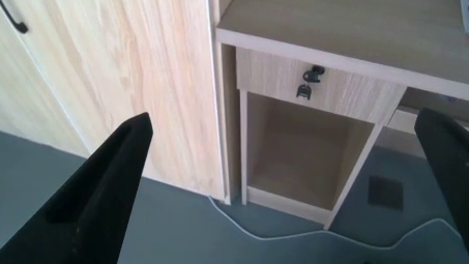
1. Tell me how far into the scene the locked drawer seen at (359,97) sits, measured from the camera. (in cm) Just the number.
61.1
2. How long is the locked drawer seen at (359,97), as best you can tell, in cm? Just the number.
29.6
